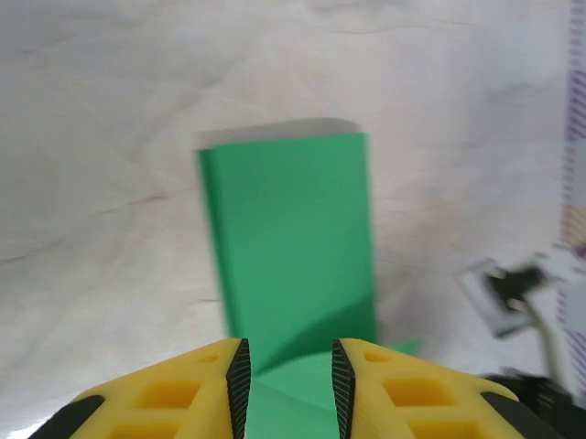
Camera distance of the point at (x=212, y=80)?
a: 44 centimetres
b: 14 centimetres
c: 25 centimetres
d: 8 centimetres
b
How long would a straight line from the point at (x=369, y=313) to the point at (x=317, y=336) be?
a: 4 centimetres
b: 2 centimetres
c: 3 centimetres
a
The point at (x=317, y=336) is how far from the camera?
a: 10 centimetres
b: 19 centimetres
b
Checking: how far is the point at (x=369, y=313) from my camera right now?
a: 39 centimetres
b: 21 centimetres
b
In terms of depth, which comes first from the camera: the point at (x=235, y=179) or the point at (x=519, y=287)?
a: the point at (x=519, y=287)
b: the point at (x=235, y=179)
b
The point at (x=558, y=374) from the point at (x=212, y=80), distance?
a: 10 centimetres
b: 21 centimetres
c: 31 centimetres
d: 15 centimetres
b
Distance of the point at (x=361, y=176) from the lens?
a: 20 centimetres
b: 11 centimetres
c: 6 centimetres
a
